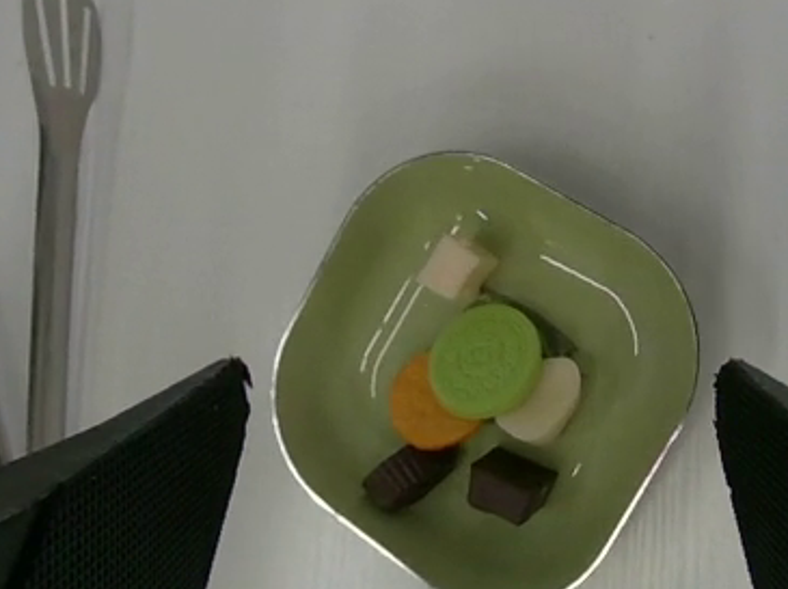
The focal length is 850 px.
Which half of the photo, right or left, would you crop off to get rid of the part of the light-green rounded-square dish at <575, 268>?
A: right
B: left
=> A
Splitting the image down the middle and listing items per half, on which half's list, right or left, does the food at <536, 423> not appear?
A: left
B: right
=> A
